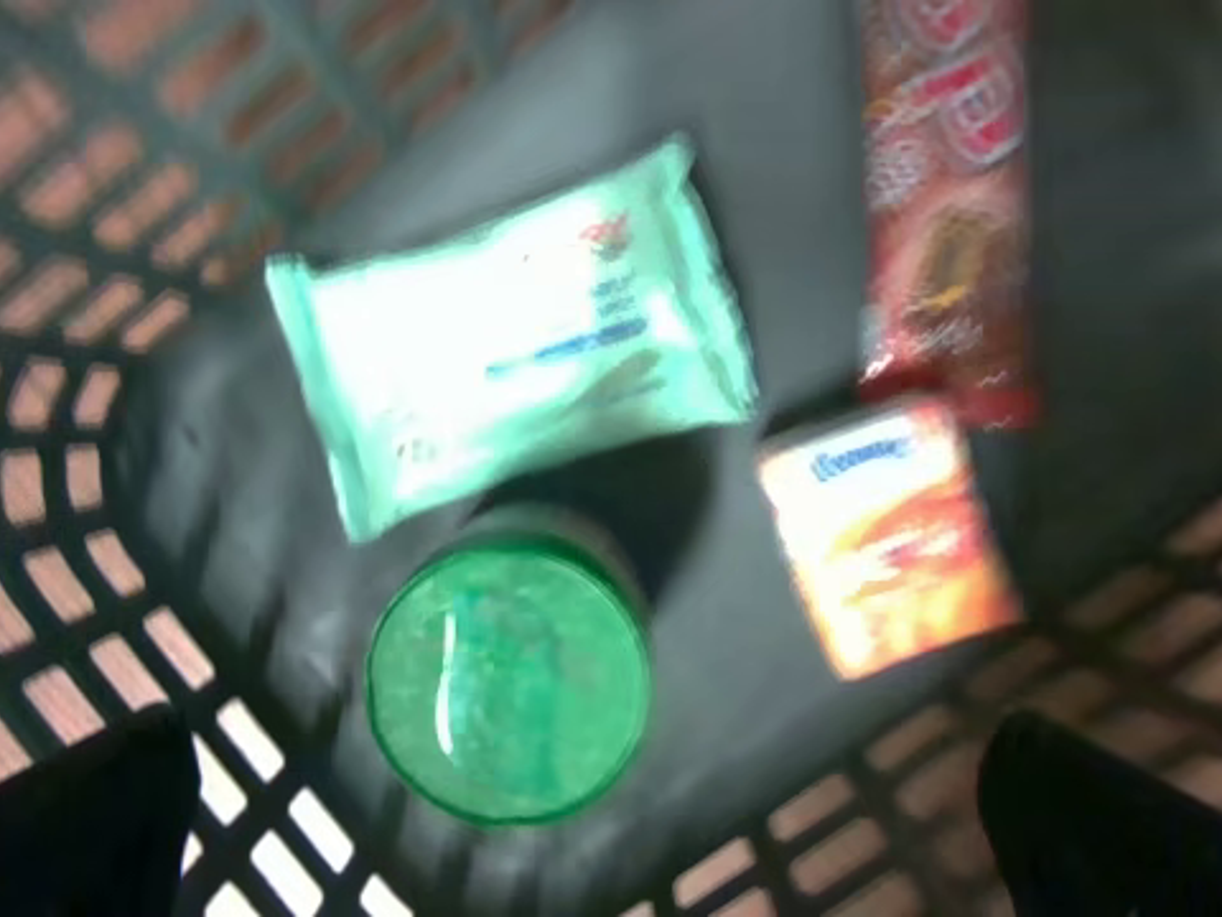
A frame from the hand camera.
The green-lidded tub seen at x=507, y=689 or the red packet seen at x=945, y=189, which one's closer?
green-lidded tub
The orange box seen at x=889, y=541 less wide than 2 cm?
no
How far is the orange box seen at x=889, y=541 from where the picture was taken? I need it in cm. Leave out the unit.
23.4
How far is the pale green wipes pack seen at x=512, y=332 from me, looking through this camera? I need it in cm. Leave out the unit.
23.8
